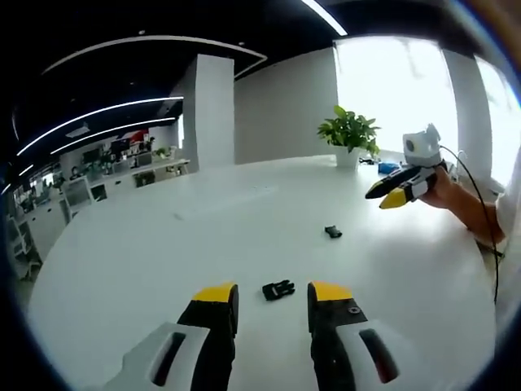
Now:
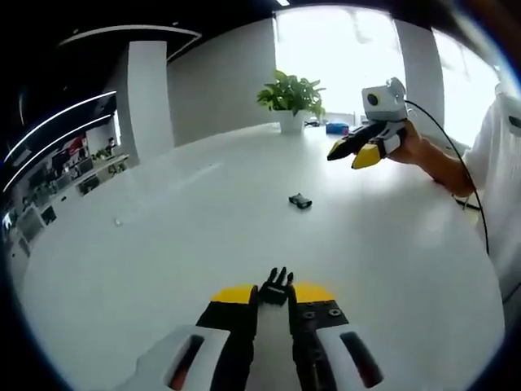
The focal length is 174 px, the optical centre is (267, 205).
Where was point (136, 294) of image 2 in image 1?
[179, 273]
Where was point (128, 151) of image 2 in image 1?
[189, 156]
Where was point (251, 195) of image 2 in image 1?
[294, 221]
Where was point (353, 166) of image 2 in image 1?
[381, 206]
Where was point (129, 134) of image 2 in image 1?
[192, 140]
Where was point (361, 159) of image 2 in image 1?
[388, 200]
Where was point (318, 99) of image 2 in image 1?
[373, 138]
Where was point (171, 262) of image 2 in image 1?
[216, 257]
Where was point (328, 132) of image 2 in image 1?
[380, 171]
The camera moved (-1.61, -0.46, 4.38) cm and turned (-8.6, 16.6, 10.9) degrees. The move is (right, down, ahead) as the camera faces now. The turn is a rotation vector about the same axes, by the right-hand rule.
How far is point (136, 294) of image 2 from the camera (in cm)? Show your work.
In image 1: (179, 273)
Lens distortion: too large to triangulate
Depth ≈ 11.5 cm
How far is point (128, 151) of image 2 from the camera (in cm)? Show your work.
In image 1: (189, 156)
Lens distortion: too large to triangulate
Depth ≈ 180.9 cm
